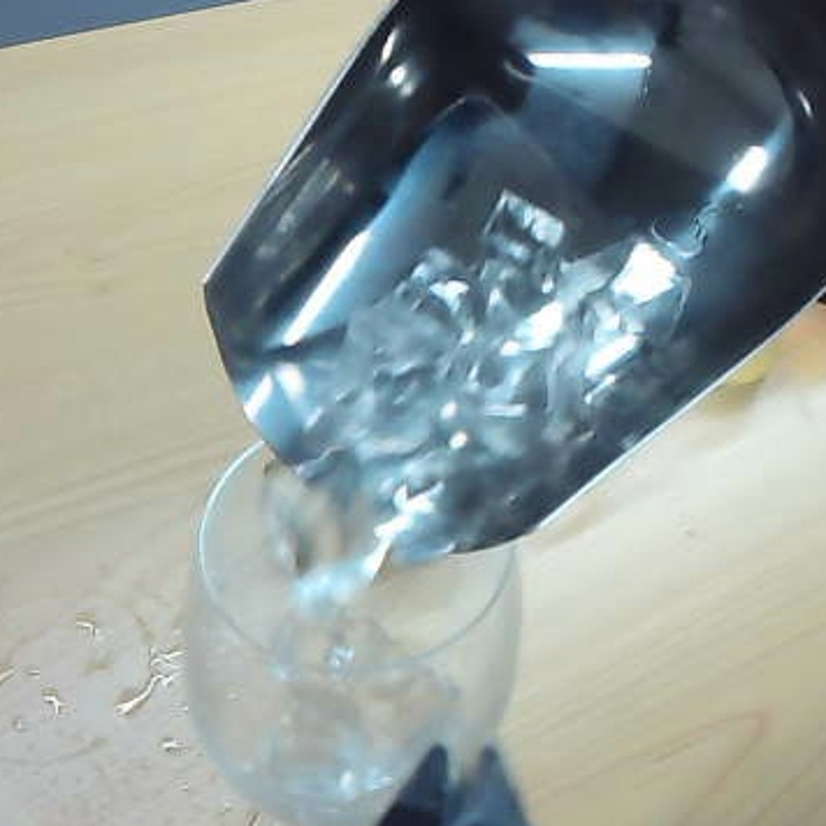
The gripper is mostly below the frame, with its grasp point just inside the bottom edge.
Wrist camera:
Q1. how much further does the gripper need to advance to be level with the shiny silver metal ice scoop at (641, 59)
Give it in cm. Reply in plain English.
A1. 19.5 centimetres ahead.

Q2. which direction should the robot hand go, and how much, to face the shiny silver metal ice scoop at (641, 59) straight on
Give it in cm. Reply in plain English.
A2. 2.7 centimetres right and 2.1 centimetres up, roughly.

